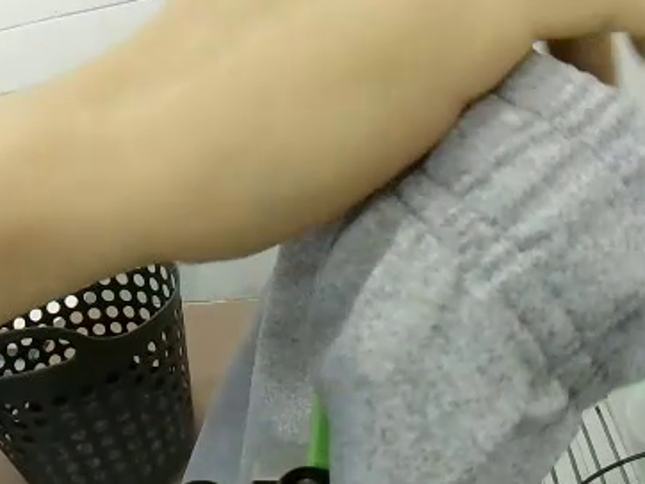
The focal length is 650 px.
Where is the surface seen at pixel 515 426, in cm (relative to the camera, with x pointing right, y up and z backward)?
(2.7, -2.6, -8.5)

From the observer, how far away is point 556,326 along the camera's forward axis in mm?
86

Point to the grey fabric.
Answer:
(496,321)

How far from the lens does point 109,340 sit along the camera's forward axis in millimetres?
478

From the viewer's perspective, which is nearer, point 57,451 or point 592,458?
point 57,451

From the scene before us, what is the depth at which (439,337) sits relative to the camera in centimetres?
8.8

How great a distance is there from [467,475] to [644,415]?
77.7 centimetres

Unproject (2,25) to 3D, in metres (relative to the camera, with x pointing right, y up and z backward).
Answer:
(-0.893, 0.609, -1.587)

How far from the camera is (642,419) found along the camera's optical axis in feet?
2.401

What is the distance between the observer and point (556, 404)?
0.287 feet

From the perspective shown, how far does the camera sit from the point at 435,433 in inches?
3.35

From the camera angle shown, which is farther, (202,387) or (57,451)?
(202,387)

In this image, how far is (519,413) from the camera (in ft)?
0.280

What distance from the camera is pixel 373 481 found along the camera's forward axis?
8.6 cm

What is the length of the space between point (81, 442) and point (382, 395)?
49.0 centimetres
